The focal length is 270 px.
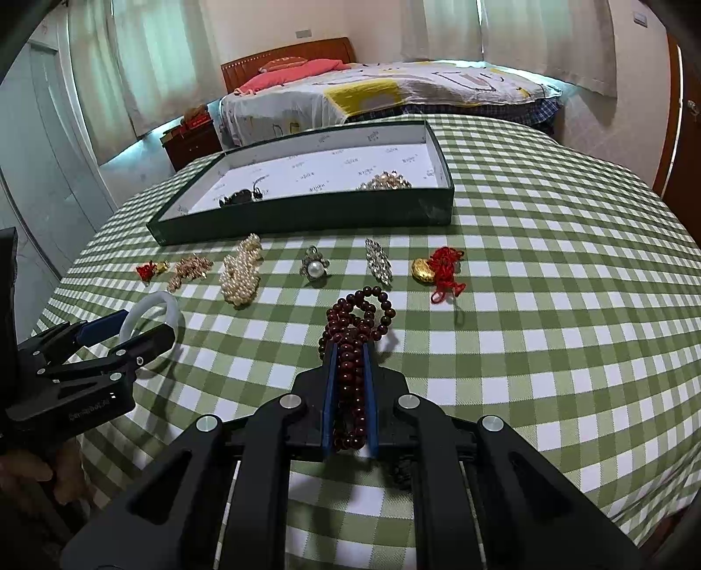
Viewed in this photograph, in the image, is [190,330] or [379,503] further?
[190,330]

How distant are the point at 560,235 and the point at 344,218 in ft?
0.629

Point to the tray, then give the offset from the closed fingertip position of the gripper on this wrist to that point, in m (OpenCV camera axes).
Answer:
(307, 215), offset (-0.037, -0.092, 0.089)

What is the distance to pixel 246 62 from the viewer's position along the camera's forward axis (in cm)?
172.0

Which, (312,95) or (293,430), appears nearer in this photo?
(293,430)

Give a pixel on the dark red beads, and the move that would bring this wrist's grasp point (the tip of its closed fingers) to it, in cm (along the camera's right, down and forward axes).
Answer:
(351, 342), offset (-0.1, -1.0, -1.2)

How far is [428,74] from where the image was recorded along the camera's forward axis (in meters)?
0.770

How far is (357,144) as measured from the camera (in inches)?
14.04

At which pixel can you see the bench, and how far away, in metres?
(570, 307), 0.135 metres

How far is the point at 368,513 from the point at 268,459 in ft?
0.245

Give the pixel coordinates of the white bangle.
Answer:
(151, 322)

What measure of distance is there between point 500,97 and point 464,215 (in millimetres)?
1019

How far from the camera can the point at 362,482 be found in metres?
0.097

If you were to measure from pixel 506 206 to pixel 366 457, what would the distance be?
0.234m

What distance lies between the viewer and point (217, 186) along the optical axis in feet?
1.187

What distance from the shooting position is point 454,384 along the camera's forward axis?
0.123 meters

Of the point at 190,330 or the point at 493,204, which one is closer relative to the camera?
the point at 190,330

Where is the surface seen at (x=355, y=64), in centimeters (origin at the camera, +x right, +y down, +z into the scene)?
(4.6, -212.1, 199.9)

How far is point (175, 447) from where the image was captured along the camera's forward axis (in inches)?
1.89

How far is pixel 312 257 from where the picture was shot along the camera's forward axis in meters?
0.185

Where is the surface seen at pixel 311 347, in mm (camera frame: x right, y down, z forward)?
(-23, 38, 152)
